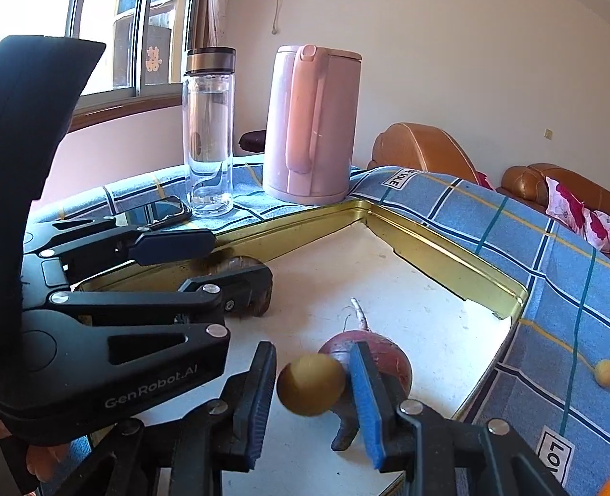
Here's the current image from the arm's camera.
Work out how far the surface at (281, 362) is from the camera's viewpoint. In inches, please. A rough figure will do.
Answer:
Depth: 7 in.
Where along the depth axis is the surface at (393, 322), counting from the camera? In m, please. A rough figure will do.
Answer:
About 0.21 m from the camera.
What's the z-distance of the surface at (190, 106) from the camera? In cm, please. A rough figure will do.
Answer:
About 31 cm.
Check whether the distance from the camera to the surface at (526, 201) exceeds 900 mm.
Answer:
yes
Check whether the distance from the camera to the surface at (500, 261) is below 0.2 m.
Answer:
no
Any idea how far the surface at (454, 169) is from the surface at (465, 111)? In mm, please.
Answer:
Around 1401 mm.
